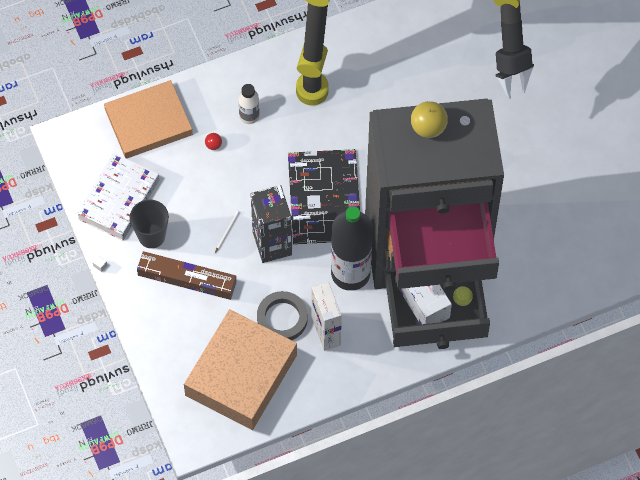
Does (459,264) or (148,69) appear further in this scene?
(148,69)

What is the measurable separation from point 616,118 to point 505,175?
298 millimetres

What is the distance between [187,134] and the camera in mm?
5662

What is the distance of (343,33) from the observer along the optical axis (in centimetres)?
578.8

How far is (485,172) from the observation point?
16.603 ft

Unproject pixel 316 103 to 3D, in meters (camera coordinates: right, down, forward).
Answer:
(-0.008, -0.314, 5.697)

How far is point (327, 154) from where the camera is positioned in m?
5.645

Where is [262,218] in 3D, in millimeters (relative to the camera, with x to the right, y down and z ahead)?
(-124, -47, 5362)

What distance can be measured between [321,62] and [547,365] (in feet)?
2.851

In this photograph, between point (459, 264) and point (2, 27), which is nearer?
point (459, 264)

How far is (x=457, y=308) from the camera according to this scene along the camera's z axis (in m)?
5.476

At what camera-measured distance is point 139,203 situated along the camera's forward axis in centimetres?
549.1

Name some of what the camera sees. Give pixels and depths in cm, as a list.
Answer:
- ball [462, 296]: 544.4 cm

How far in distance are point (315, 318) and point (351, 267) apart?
0.458 ft

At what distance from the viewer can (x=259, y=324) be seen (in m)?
5.402

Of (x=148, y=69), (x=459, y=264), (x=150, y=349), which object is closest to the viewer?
(x=459, y=264)

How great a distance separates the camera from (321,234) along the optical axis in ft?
18.245

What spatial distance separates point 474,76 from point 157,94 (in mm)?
734
